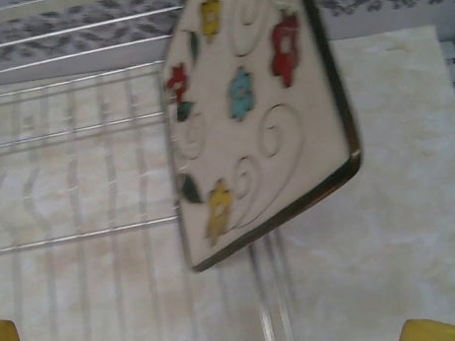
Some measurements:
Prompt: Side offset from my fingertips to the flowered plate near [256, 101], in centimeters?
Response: Right 3.0 cm.

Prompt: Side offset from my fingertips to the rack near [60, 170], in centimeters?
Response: Left 15.2 cm.

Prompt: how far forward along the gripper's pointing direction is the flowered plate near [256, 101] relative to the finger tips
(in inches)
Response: 6.5 in.

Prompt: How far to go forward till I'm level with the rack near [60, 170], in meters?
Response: 0.306 m.

